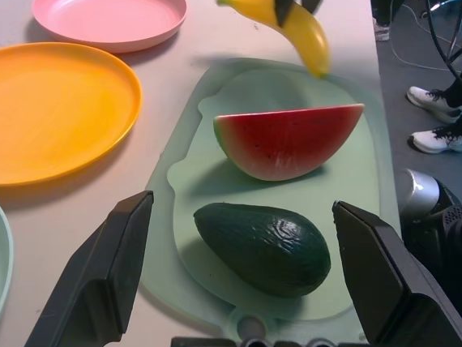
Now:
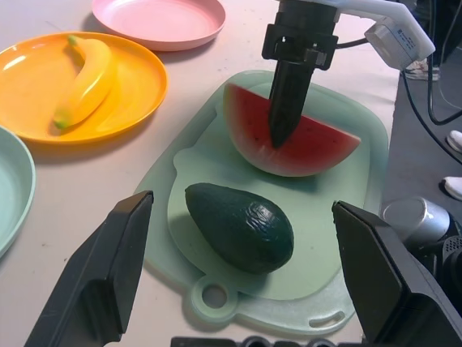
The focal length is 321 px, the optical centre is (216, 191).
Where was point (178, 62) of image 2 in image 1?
[145, 61]
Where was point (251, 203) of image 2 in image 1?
[278, 222]
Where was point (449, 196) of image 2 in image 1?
[418, 151]
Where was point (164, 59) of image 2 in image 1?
[129, 61]
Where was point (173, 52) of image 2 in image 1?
[138, 51]
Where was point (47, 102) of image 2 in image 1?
[4, 134]
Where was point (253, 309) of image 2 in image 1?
[297, 336]
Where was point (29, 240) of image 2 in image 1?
[19, 308]
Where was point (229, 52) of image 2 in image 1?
[198, 43]
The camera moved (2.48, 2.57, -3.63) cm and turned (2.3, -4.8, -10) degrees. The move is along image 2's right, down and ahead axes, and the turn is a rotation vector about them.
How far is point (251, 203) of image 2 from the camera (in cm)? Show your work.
Same point in image 1: (278, 222)
Lens distortion: small
With the camera's turn undone = (278, 222) rotated by (-2.3, 4.8, 10) degrees = (299, 249)
Disparity in x = 299 - 251 = 48 px
Pixels from centre = 299 - 216 = 83 px
Depth = (focal length × move right - pixels from centre × move ahead) / disparity = (321 × 2.48 - 83 × (-3.63)) / 48 = (796.08 - (-301.29)) / 48 = 1097.37 / 48 = 22.9 cm
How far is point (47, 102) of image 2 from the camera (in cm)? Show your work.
Same point in image 1: (4, 134)
Lens distortion: small
With the camera's turn undone = (4, 134) rotated by (-2.3, 4.8, 10) degrees = (53, 118)
Disparity in y = 118 - 102 = 16 px
Pixels from centre = 118 - 191 = -73 px
Depth = (focal length × move down - pixels from centre × move ahead) / disparity = (321 × 2.57 - (-73) × (-3.63)) / 16 = (824.97 - 264.99) / 16 = 559.98 / 16 = 35.0 cm
